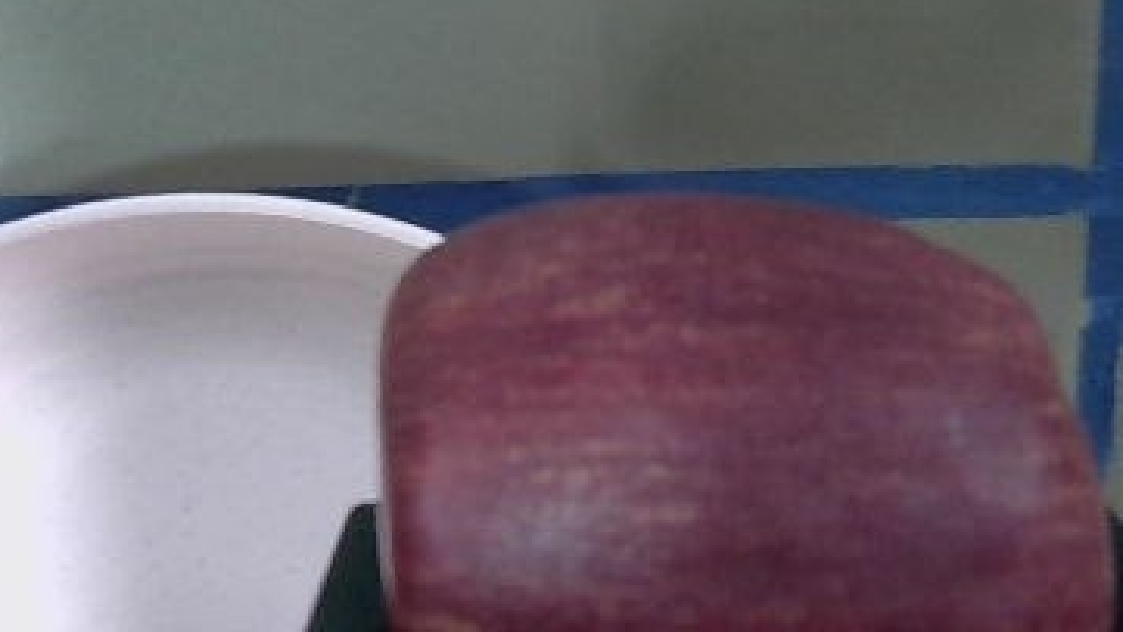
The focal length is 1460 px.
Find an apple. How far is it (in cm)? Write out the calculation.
Pixel: (748, 558)
Edge pixels: (390, 592), (1109, 579)
Span in pixels = √((1109 − 390)² + (592 − 579)²) = 719 px
Actual span ≈ 6.3 cm
Distance from the camera = focal length × actual span ÷ span in pixels = 1460 × 6.3 ÷ 719 = 12.8 cm
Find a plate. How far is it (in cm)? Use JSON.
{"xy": [51, 481], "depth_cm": 25.7}
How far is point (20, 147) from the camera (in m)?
0.251
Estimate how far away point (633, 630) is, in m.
0.116
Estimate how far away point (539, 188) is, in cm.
25.9
